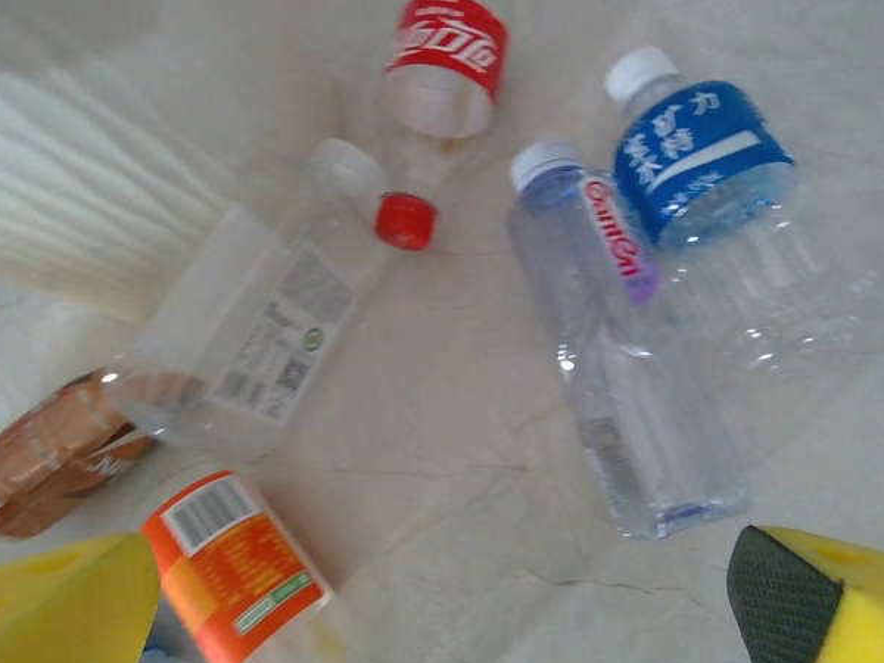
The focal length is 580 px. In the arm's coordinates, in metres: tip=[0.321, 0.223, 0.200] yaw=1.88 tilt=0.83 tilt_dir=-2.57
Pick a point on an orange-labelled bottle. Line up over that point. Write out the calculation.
Orange-labelled bottle: at (234, 570)
Going straight down, the gripper lands at: (553, 549)
Error right in the image ≈ -0.129 m
Error up in the image ≈ -0.008 m
Image right, in the arm's axes = (cos(yaw), sin(yaw)) = (cos(1.88), sin(1.88)) = (-0.304, 0.953)
Image up, in the arm's axes = (-sin(yaw), cos(yaw)) = (-0.953, -0.304)
Move = error right × image right + error up × image up = -0.129 × (-0.304, 0.953) + (-0.008) × (-0.953, -0.304) = (0.047, -0.121) m
Goal = tip + move = (0.321, 0.223) + (0.047, -0.121) = (0.368, 0.102) m
Distance to move = √(0.047² + (-0.121)²) = 0.130 m
Lined up already (within 0.02 m)? 0.130 ≥ 0.02, so no
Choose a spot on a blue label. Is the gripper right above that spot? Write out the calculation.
Blue label: at (707, 179)
Going straight down, the gripper lands at: (553, 549)
Error right in the image ≈ 0.076 m
Error up in the image ≈ 0.135 m
Image right, in the arm's axes = (cos(yaw), sin(yaw)) = (cos(1.88), sin(1.88)) = (-0.304, 0.953)
Image up, in the arm's axes = (-sin(yaw), cos(yaw)) = (-0.953, -0.304)
Move = error right × image right + error up × image up = 0.076 × (-0.304, 0.953) + 0.135 × (-0.953, -0.304) = (-0.152, 0.031) m
Goal = tip + move = (0.321, 0.223) + (-0.152, 0.031) = (0.169, 0.254) m
Distance to move = √((-0.152)² + 0.031²) = 0.155 m
Lined up (within 0.02 m)? 0.155 ≥ 0.02, so no
